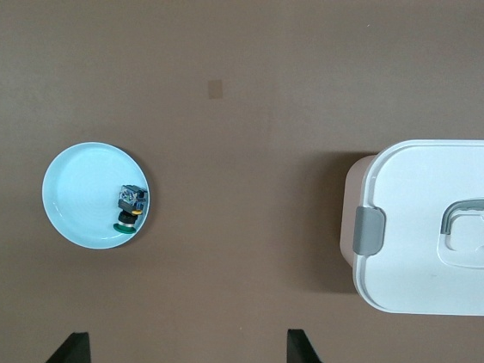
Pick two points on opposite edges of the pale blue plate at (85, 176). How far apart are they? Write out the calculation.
True size ≈ 18.3 cm
Edge pixels: (59, 232), (132, 159)
Size in the image = √((132 − 59)² + (232 − 159)²) = 103 px
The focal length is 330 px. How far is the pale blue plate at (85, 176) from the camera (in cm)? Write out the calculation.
Distance = focal length × true size / size in the image = 330 × 18.3 / 103 = 58.6 cm
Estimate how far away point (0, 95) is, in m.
0.56
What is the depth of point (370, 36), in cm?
52.9
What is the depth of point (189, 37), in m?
0.53
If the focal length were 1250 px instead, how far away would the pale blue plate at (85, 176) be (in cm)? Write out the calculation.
Distance = focal length × true size / size in the image = 1250 × 18.3 / 103 = 222.1 cm
